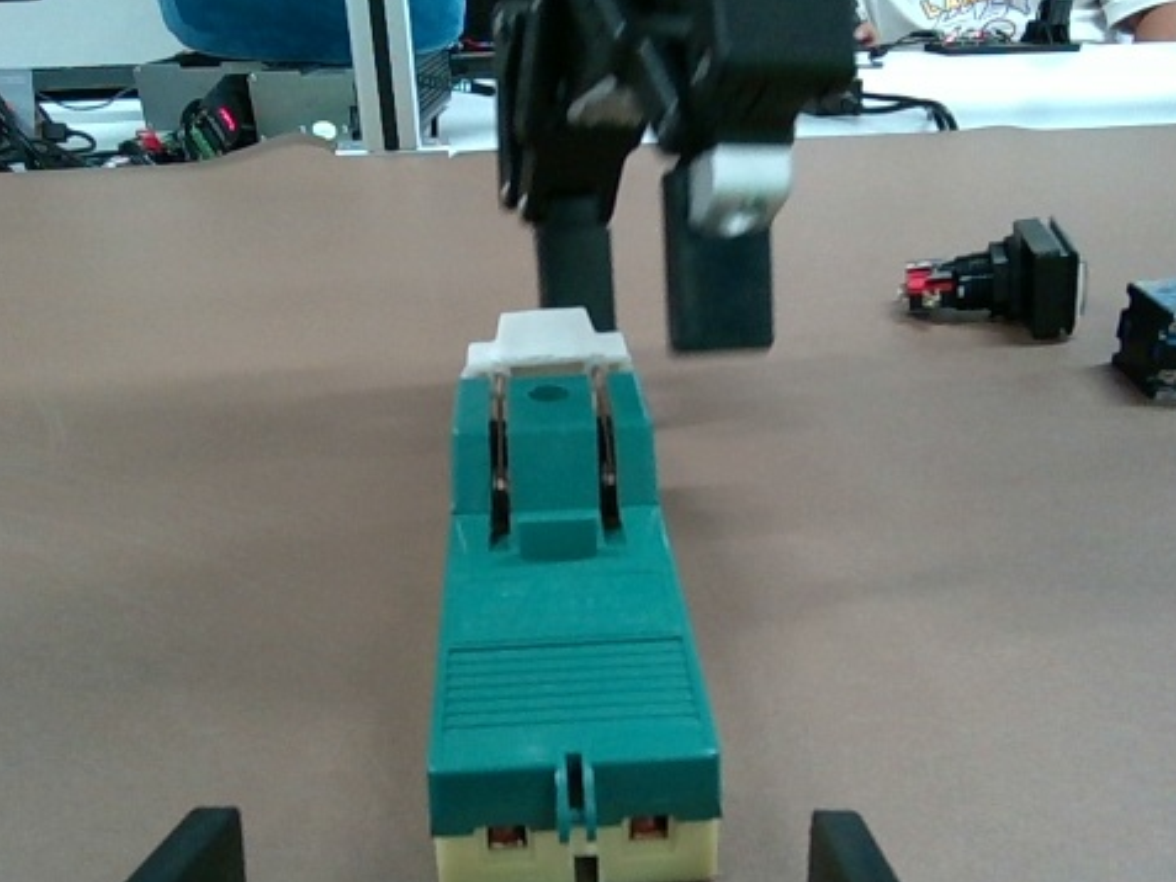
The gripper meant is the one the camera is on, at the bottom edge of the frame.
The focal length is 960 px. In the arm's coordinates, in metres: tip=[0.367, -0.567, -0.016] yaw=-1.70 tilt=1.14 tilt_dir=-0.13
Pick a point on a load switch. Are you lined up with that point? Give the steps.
Load switch: pixel (565, 646)
Spot straight below the gripper: (524, 866)
Gap right in the image ~ 0.008 m
Gap up in the image ~ 0.015 m
Image right, in the arm's axes = (cos(yaw), sin(yaw)) = (cos(-1.70), sin(-1.70)) = (-0.129, -0.992)
Image up, in the arm's axes = (-sin(yaw), cos(yaw)) = (0.992, -0.129)
Move = gap right * image right + gap up * image up = 0.008 * (-0.129, -0.992) + 0.015 * (0.992, -0.129) = (0.014, -0.010) m
New position = tip + move = (0.367, -0.567) + (0.014, -0.010) = (0.381, -0.577) m
Distance to move = sqrt(0.014**2 + (-0.010)**2) = 0.017 m
Lined up (within 0.02 m)? 0.017 < 0.02, so yes
